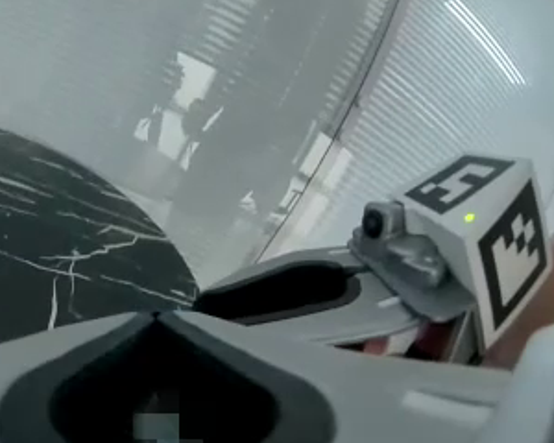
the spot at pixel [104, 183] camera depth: 57.3 centimeters
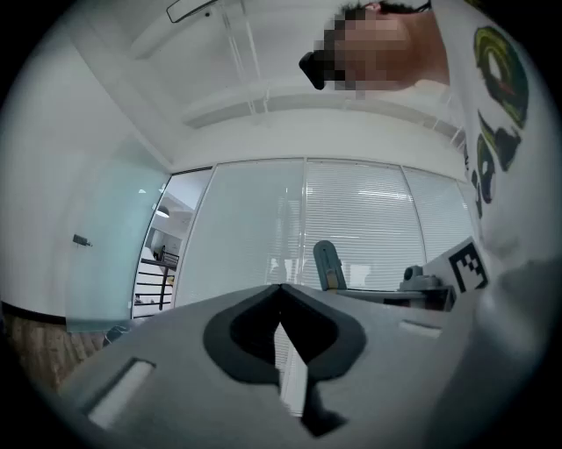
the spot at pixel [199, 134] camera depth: 204.6 centimeters
